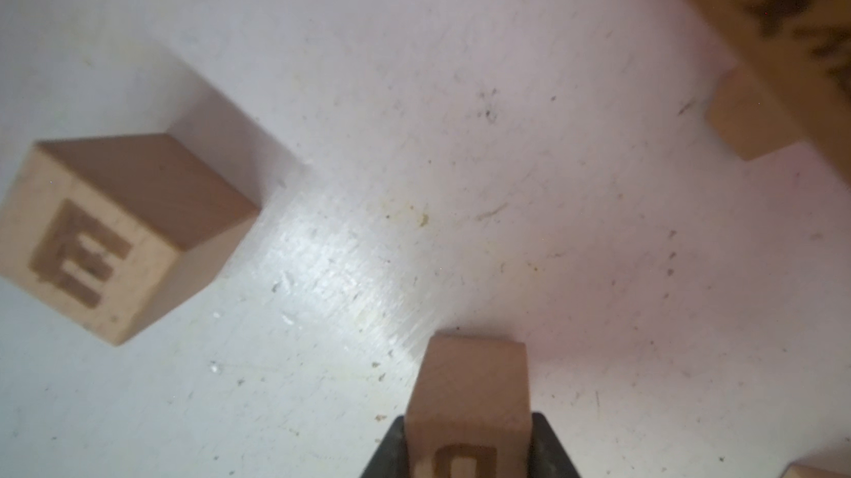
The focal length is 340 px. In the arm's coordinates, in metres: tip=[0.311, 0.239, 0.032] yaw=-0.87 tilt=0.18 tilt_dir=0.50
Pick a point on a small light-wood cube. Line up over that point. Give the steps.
Small light-wood cube: pixel (466, 424)
Spot straight below the gripper: (476, 433)
Gap right in the picture ≈ -0.003 m
Gap up in the picture ≈ 0.013 m
Picture right, in the arm's axes = (cos(yaw), sin(yaw)) = (cos(-0.87), sin(-0.87)) = (0.645, -0.764)
Picture up, in the arm's axes = (-sin(yaw), cos(yaw)) = (0.764, 0.645)
Move = gap right * picture right + gap up * picture up = -0.003 * (0.645, -0.764) + 0.013 * (0.764, 0.645) = (0.008, 0.011) m
New position = tip + move = (0.311, 0.239) + (0.008, 0.011) = (0.319, 0.250) m
Distance to move = sqrt(0.008^2 + 0.011^2) = 0.014 m
Lined up already (within 0.02 m)? 0.014 < 0.02, so yes
